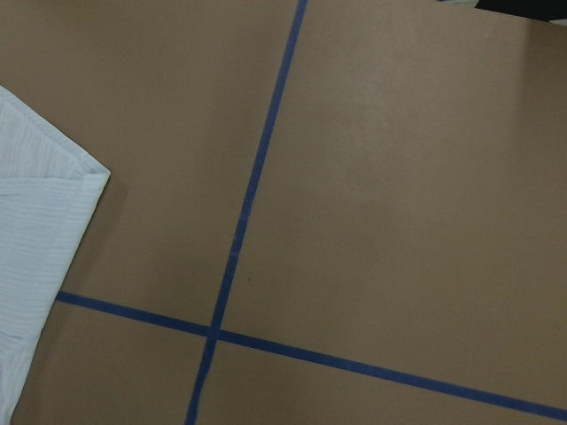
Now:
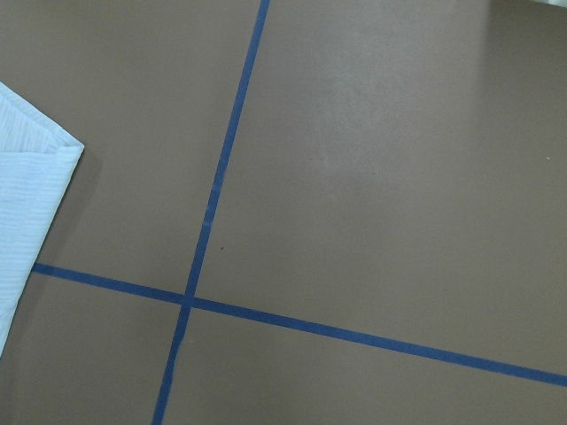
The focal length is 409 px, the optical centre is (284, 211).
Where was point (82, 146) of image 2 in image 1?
[109, 173]
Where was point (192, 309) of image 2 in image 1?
[218, 342]
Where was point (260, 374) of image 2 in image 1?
[288, 412]
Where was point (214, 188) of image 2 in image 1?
[242, 217]
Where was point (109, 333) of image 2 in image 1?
[133, 365]
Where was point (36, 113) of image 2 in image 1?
[62, 137]
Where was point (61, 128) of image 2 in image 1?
[87, 153]
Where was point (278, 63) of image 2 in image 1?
[308, 89]
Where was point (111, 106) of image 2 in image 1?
[137, 131]
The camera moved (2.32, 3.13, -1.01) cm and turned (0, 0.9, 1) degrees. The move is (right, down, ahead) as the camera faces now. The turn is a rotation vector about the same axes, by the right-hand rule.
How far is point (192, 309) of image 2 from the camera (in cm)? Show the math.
Same point in image 1: (218, 342)
Lens distortion: small
With the camera's turn undone = (218, 342) rotated by (0, -0.9, -1) degrees = (214, 344)
Disparity in y = 344 − 309 = 35 px
Pixels from centre = 344 − 211 = 133 px
Depth = (focal length × move down − pixels from centre × move ahead) ÷ disparity = (409 × 3.13 − 133 × (-1.01)) ÷ 35 = (1280.17 − (-134.33)) ÷ 35 = 1414.5 ÷ 35 = 40.4 cm
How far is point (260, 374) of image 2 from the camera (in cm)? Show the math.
Same point in image 1: (288, 412)
Lens distortion: small
With the camera's turn undone = (288, 412) rotated by (0, -0.9, -1) degrees = (285, 412)
Disparity in y = 412 − 374 = 38 px
Pixels from centre = 412 − 211 = 201 px
Depth = (focal length × move down − pixels from centre × move ahead) ÷ disparity = (409 × 3.13 − 201 × (-1.01)) ÷ 38 = (1280.17 − (-203.01)) ÷ 38 = 1483.18 ÷ 38 = 39.0 cm
